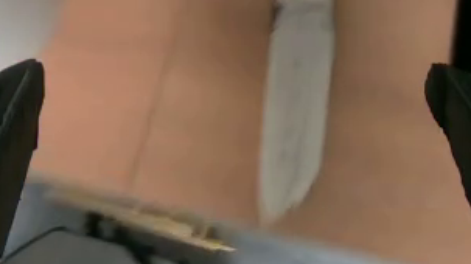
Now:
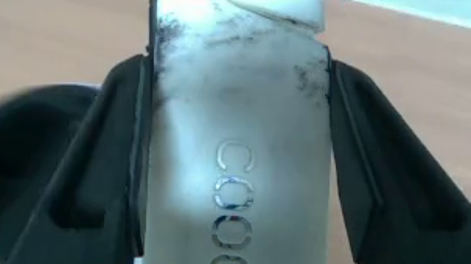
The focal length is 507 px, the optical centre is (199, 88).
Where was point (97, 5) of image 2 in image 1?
out of view
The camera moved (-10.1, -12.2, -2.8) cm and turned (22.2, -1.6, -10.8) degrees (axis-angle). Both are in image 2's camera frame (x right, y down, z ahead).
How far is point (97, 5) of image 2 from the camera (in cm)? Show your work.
In image 1: out of view, so can't triangulate
Depth: about 73.6 cm
